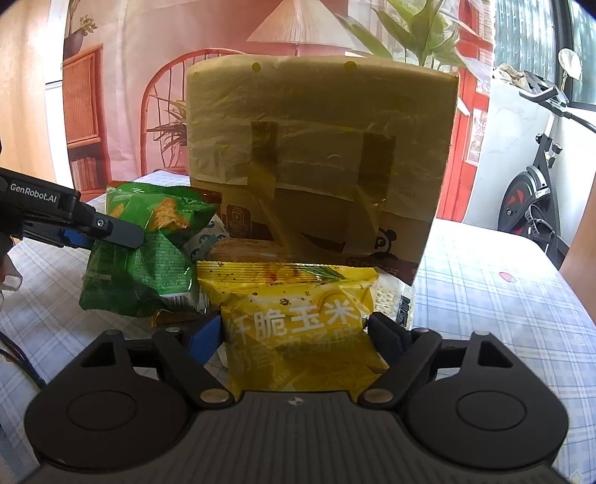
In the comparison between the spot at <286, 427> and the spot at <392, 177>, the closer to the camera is the spot at <286, 427>.
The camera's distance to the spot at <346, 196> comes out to 252 millimetres.
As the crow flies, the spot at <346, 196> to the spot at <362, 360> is 168 millimetres.
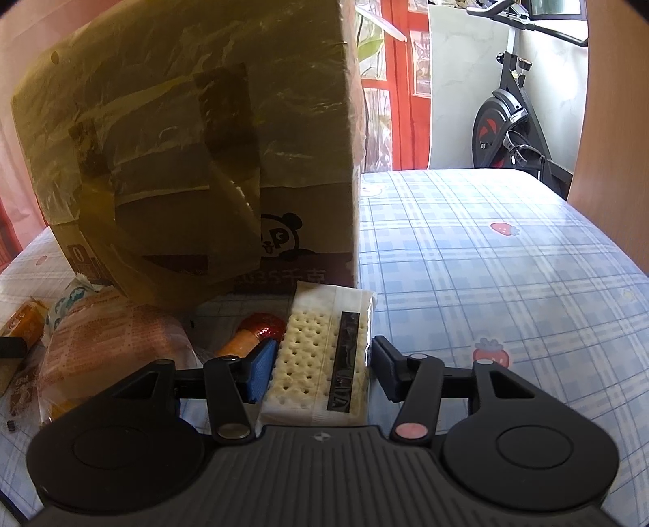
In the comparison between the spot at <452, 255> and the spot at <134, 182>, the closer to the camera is the spot at <134, 182>.
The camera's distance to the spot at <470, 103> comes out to 1246 millimetres.
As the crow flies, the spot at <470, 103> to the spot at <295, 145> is 1561 millimetres.
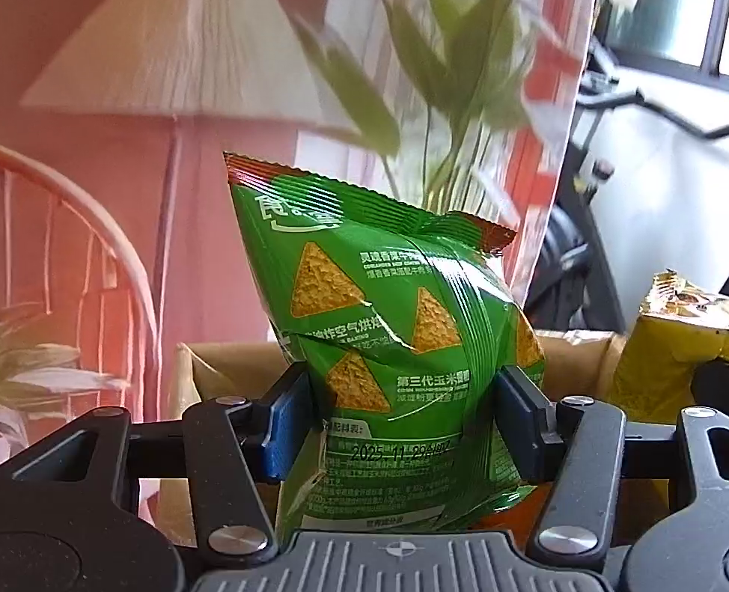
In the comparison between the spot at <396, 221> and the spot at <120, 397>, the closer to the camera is the spot at <396, 221>.
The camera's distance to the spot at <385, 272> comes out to 133 millimetres.
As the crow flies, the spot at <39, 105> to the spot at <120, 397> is 251 millimetres.
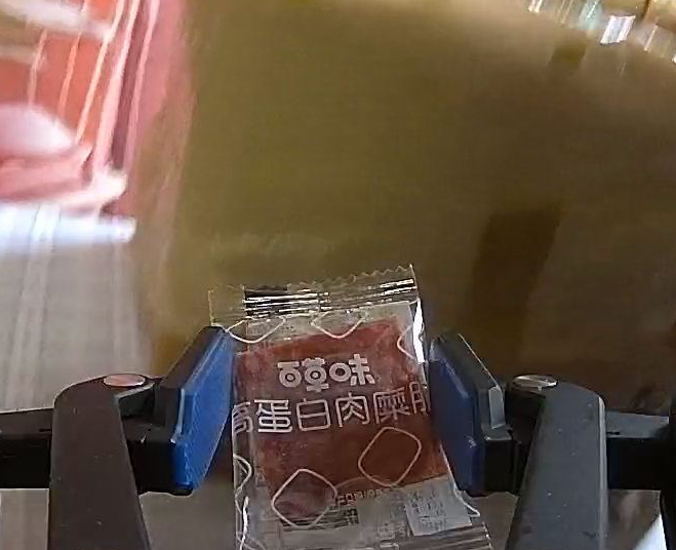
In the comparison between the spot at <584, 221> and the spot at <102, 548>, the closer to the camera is the spot at <102, 548>.
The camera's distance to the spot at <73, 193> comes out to 594 millimetres.
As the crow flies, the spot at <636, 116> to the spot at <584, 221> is 44 millimetres.
